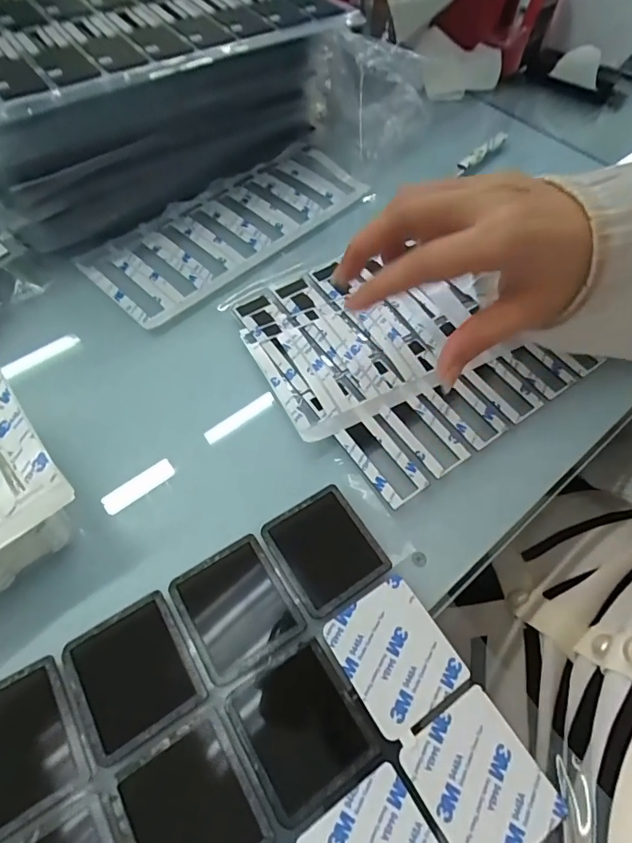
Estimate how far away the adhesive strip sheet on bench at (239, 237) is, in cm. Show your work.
Endpoints: (108, 297), (343, 171)
Real size ~ 21.4 cm
Size in pixels = sqrt((343 - 108)**2 + (297 - 171)**2) = 267 px
Focal length ~ 470 px
Distance = focal length * real size / size in pixels = 470 * 21.4 / 267 = 37.7 cm
